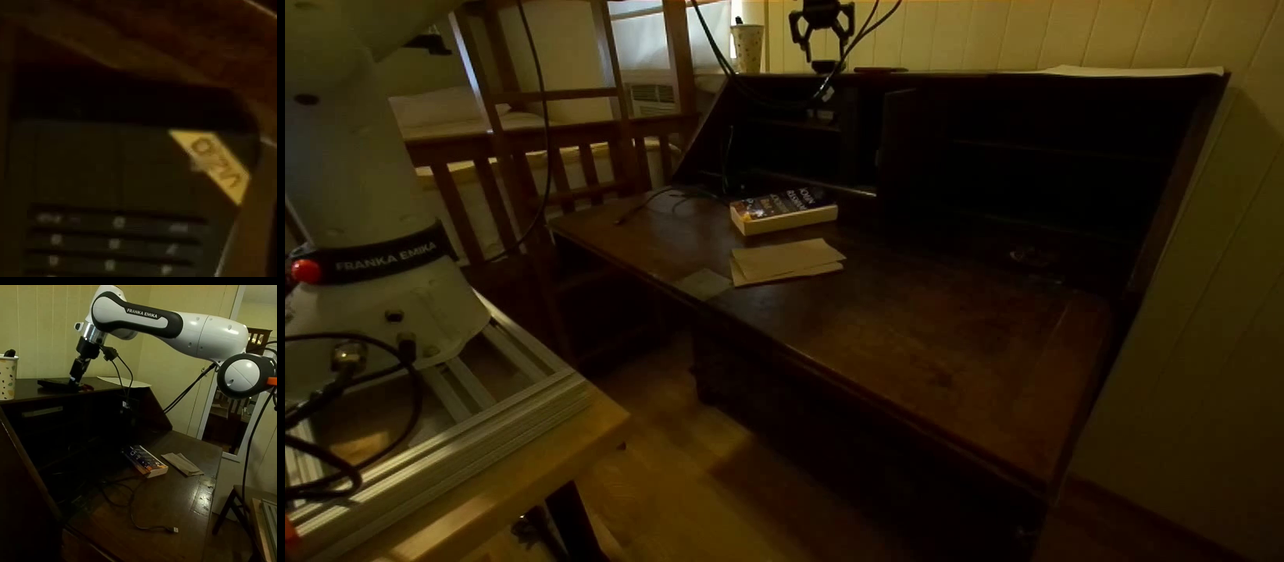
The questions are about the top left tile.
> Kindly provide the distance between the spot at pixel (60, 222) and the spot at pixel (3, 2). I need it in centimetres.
Approximately 5 centimetres
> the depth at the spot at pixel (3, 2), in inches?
Approximately 6 inches
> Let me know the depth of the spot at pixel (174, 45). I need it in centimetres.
Approximately 30 centimetres
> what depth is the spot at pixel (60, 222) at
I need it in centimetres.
Approximately 17 centimetres
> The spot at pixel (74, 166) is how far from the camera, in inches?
Approximately 6 inches
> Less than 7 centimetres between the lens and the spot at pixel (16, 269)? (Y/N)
N
